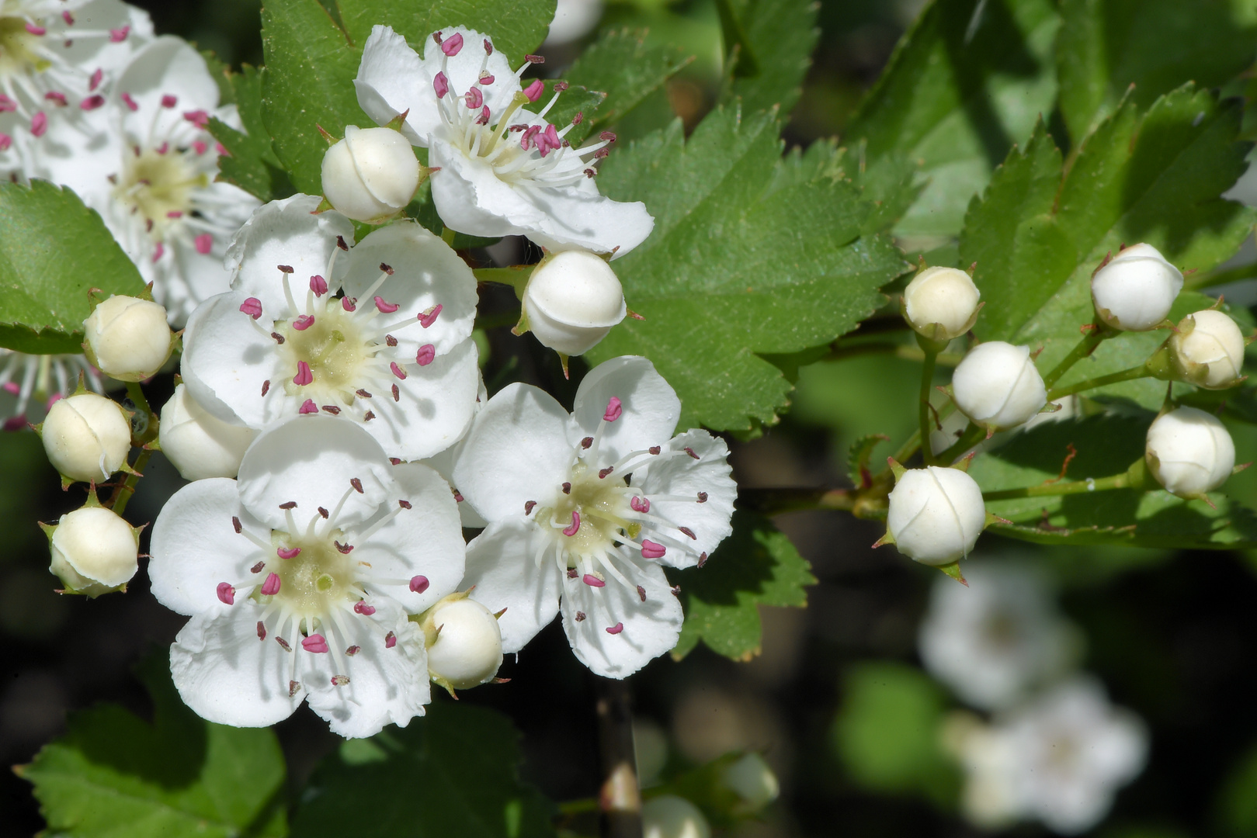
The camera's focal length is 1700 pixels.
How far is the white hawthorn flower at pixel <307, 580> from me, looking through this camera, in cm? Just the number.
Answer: 9.7
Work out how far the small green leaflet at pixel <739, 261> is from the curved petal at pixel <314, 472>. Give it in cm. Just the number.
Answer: 3.1
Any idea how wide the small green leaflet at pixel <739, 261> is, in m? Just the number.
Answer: 0.019
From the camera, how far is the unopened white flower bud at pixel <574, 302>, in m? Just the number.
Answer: 0.091
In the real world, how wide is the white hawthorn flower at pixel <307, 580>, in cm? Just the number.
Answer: 1.7
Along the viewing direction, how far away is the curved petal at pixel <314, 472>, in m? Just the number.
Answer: 0.093
